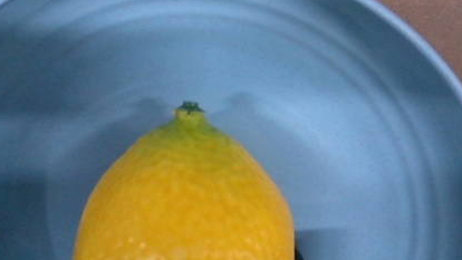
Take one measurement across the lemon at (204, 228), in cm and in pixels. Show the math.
Physical size ~ 5.5 cm
Opposite edges: (78, 228), (292, 228)
Apparent size = 292 - 78 = 214 px
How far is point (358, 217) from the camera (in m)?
0.145
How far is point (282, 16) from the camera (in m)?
0.129
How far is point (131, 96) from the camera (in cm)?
14.2
